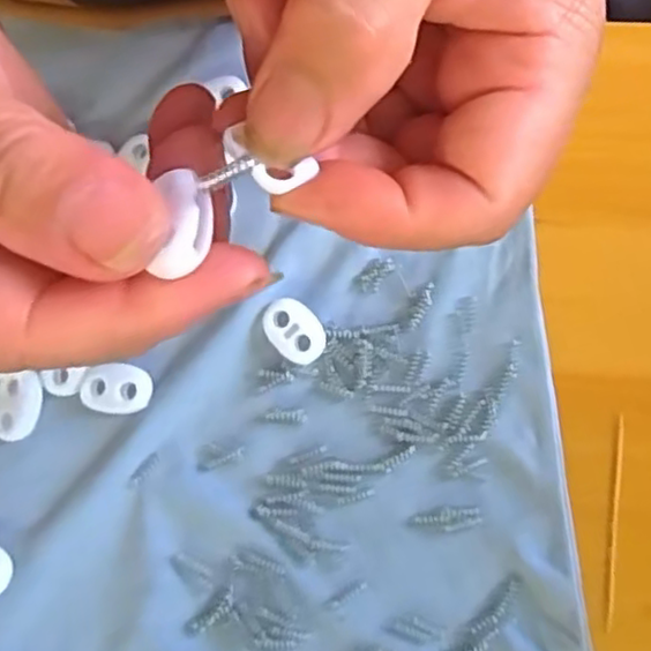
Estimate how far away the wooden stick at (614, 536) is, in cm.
22.6
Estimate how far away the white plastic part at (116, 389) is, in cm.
23.7
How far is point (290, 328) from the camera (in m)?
0.23
